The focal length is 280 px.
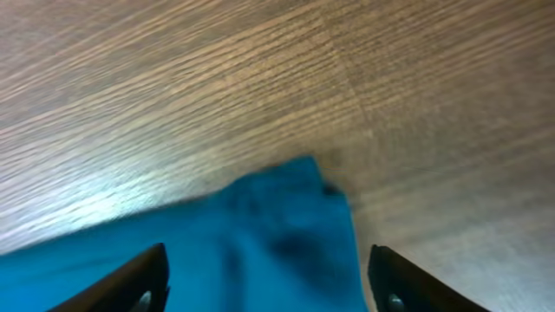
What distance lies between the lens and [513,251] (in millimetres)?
116

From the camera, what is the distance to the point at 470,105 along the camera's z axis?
118mm

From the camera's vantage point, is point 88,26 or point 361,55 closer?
point 361,55

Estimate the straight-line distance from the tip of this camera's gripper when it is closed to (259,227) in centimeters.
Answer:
3.8

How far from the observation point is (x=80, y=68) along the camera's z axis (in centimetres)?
14.7

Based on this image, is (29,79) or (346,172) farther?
(29,79)

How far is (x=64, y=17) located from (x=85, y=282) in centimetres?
14.2

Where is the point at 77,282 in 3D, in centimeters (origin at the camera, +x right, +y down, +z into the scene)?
(-10.6, 6.9, 15.0)

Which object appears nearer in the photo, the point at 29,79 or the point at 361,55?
the point at 361,55

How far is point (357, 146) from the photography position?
12.6cm

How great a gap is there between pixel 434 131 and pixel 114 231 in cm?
16.3

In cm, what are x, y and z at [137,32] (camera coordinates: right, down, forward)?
(-7.0, -6.2, 14.2)

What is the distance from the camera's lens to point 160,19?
140mm

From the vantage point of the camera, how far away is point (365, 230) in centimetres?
12.6

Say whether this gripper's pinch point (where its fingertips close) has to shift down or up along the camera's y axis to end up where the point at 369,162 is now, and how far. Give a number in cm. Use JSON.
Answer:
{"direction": "up", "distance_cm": 3.2}

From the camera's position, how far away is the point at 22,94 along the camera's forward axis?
15.3 centimetres

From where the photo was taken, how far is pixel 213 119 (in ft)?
0.447

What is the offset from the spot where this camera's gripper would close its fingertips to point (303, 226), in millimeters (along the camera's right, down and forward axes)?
(14, -2, 34)

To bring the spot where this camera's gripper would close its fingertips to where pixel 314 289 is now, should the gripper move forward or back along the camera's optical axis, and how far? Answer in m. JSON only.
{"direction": "forward", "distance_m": 0.034}

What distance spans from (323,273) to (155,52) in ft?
0.440

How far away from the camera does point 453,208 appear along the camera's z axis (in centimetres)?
11.9

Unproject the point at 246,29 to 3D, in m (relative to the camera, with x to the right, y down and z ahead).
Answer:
(-0.013, -0.059, 0.133)

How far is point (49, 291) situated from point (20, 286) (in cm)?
1.9

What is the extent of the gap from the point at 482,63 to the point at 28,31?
0.742ft

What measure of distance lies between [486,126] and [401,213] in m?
0.051
